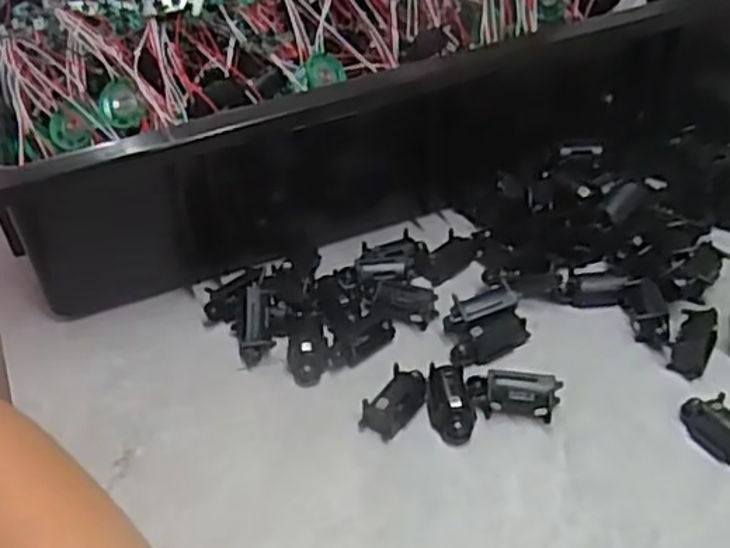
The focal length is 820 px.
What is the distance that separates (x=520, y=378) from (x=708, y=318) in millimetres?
90

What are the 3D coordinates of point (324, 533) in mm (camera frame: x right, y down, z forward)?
(-15, 95, 299)

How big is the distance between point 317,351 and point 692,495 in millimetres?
156

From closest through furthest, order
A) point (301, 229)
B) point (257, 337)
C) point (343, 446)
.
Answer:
point (343, 446)
point (257, 337)
point (301, 229)

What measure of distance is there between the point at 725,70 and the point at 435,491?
1.095 ft

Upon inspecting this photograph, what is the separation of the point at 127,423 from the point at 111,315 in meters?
0.078

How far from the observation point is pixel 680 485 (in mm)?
314

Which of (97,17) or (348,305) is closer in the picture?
(348,305)

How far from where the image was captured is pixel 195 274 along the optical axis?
0.423 metres

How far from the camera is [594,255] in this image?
16.23 inches

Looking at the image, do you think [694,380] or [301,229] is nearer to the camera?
[694,380]

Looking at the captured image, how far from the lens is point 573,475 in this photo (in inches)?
12.50

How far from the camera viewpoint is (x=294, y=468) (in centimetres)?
32.4

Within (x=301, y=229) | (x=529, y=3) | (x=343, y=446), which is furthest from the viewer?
(x=529, y=3)

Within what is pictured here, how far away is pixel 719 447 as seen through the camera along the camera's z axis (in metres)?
0.322

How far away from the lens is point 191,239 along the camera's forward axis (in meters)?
0.427

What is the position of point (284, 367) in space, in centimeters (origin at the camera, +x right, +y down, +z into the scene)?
(-3.7, 4.2, 36.5)

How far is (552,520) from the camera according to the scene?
301mm

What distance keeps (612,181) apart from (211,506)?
26.4cm

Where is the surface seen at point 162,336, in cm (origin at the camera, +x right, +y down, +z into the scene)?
(-9.9, 3.1, 39.2)

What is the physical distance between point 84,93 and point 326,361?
0.225 meters

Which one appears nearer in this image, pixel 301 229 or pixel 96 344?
pixel 96 344

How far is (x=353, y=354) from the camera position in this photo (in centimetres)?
37.1
